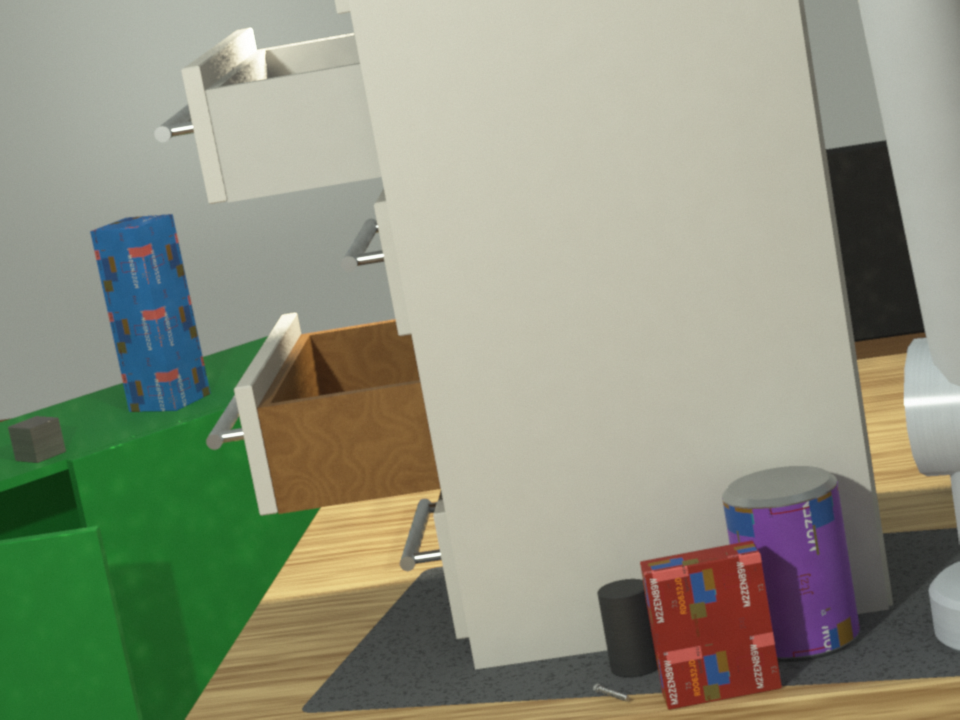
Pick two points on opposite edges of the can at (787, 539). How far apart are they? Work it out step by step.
Physical span ≈ 12.5 cm
Opposite edges: (776, 468), (806, 660)
Apparent span = √((806 − 776)² + (660 − 468)²) = 194 px
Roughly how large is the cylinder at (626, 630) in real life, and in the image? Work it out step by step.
Physical span ≈ 6.3 cm
Opposite edges: (618, 580), (635, 676)
Apparent span = √((635 − 618)² + (676 − 580)²) = 97 px
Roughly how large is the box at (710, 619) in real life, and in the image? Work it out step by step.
Physical span ≈ 9.4 cm
Opposite edges: (698, 550), (724, 699)
Apparent span = √((724 − 698)² + (699 − 550)²) = 151 px
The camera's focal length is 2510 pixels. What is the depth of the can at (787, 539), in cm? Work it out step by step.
Distance from the camera = focal length × physical span ÷ apparent span = 2510 × 12.5 ÷ 194 = 161.7 cm
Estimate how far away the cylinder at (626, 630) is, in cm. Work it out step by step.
Distance from the camera = focal length × physical span ÷ apparent span = 2510 × 6.3 ÷ 97 = 163.0 cm
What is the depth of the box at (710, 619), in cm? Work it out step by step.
Distance from the camera = focal length × physical span ÷ apparent span = 2510 × 9.4 ÷ 151 = 156.3 cm
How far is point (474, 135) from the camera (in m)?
1.60
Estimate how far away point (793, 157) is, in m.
1.59
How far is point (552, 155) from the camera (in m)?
1.60
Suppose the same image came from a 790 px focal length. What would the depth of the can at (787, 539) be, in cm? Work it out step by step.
Distance from the camera = focal length × physical span ÷ apparent span = 790 × 12.5 ÷ 194 = 50.9 cm
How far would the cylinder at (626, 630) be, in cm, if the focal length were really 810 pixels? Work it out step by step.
Distance from the camera = focal length × physical span ÷ apparent span = 810 × 6.3 ÷ 97 = 52.6 cm
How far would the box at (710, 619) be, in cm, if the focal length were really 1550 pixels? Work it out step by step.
Distance from the camera = focal length × physical span ÷ apparent span = 1550 × 9.4 ÷ 151 = 96.5 cm
